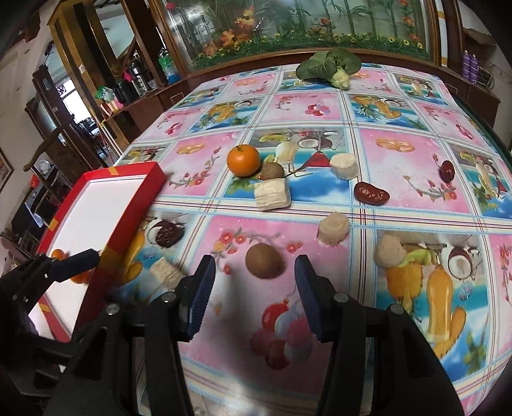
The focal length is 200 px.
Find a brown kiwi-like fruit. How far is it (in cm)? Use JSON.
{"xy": [263, 260], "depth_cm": 12.7}
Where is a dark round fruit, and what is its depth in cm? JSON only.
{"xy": [166, 234], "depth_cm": 16.8}
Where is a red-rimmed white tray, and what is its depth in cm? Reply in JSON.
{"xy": [134, 205], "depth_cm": 19.6}
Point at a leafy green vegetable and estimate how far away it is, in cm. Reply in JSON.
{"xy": [329, 66], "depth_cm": 28.8}
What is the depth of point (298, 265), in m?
0.11
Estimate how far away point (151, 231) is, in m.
0.20
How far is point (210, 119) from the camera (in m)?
0.34
